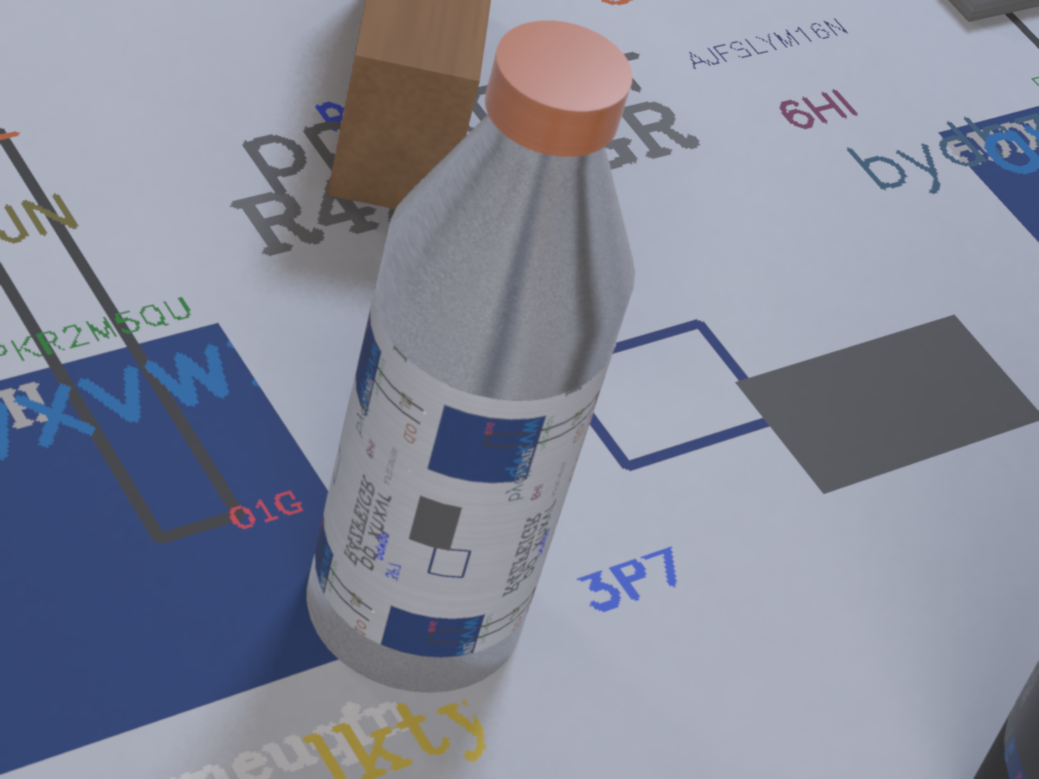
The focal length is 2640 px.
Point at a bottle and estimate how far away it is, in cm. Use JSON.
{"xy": [479, 373], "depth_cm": 59.4}
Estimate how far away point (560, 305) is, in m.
0.586
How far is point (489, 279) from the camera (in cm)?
58.2
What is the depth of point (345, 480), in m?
0.647
